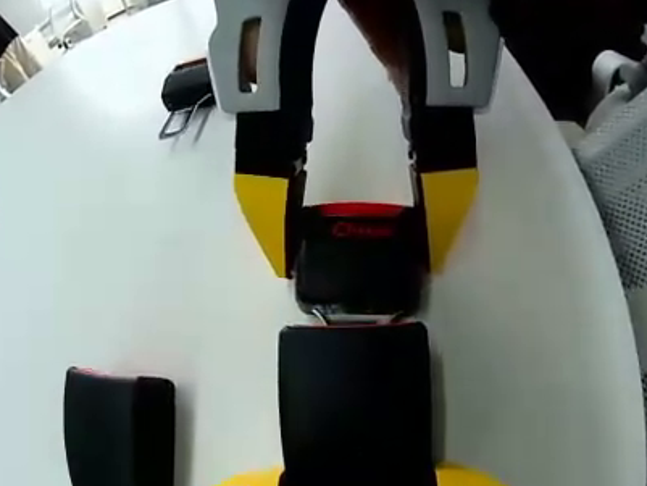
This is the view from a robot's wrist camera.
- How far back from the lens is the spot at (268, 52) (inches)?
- 3.9 in
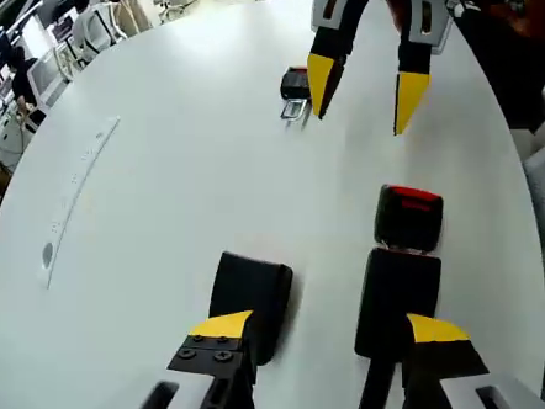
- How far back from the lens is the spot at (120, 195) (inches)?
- 10.4 in
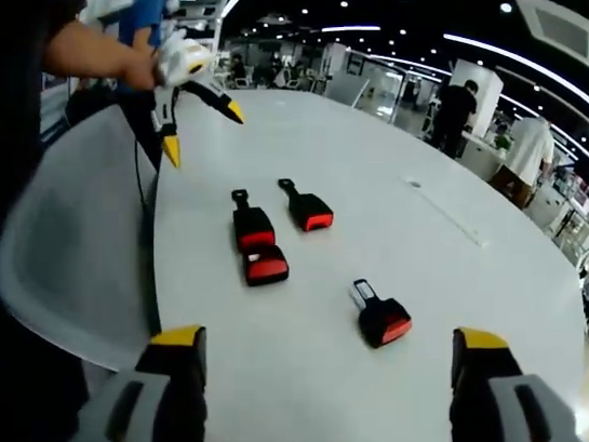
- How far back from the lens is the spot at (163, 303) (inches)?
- 8.6 in
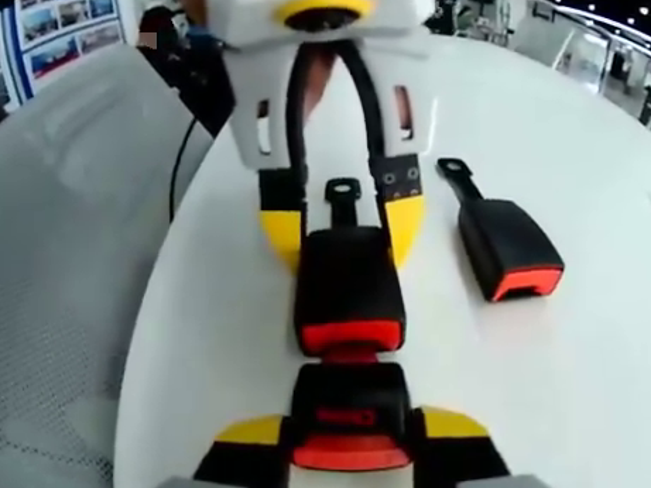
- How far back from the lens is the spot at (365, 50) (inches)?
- 4.2 in
